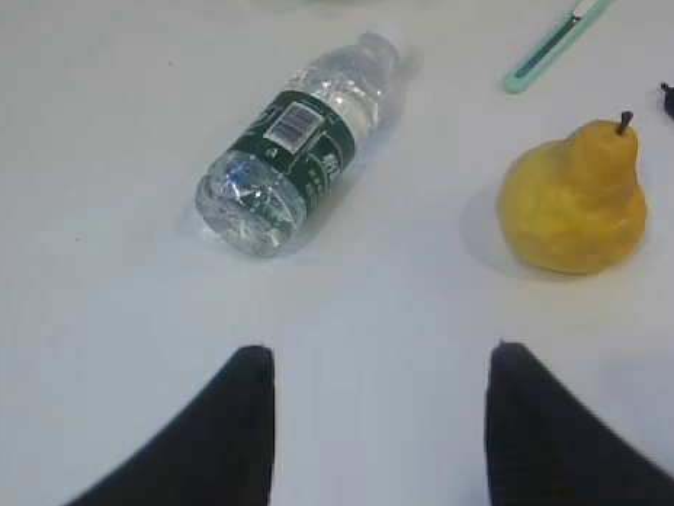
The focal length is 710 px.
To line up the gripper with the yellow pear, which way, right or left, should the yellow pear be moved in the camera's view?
left
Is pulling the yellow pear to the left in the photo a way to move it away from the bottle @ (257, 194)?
no
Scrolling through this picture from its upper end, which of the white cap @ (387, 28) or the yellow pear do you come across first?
the white cap
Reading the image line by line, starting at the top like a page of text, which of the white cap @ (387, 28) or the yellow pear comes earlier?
the white cap
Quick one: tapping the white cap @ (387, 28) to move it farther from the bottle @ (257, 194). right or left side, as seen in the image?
left
